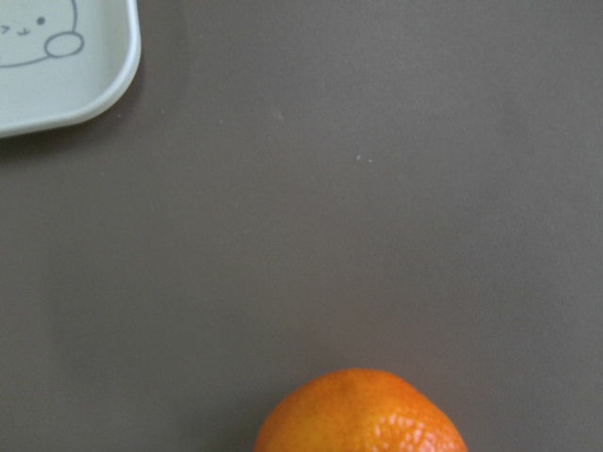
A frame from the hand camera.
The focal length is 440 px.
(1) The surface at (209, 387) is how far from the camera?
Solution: ~0.177 m.
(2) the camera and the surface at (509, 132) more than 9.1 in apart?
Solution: No.
